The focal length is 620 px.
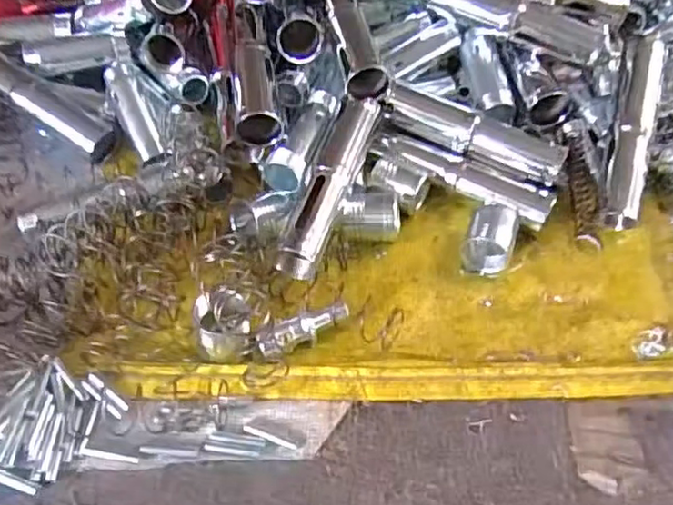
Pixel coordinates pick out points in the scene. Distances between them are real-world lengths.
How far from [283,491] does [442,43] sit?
313mm

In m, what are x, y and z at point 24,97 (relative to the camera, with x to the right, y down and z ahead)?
(-0.203, -0.101, 0.405)

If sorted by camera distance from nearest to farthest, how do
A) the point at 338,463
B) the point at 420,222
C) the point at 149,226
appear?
the point at 338,463 < the point at 149,226 < the point at 420,222

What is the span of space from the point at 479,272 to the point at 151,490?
218mm

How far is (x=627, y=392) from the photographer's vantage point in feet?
1.087

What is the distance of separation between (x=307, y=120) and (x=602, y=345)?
0.219 meters

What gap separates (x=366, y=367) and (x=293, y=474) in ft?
0.217

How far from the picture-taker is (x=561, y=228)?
402mm

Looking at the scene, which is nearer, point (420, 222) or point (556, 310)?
point (556, 310)

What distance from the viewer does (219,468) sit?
0.301 metres

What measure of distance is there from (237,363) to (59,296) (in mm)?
103

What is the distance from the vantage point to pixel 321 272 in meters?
0.373

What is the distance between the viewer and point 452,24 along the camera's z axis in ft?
1.431

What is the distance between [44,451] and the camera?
30.0cm

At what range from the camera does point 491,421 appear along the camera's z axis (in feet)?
1.058

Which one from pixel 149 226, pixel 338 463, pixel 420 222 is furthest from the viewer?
pixel 420 222

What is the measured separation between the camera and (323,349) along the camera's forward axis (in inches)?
13.37

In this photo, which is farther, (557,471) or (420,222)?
(420,222)

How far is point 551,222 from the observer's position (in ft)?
1.324

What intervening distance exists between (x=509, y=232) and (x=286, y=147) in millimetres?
143

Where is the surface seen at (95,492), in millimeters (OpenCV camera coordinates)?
(-114, 113, 293)

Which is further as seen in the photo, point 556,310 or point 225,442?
point 556,310

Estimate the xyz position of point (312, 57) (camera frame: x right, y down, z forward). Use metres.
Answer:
(-0.016, -0.129, 0.411)
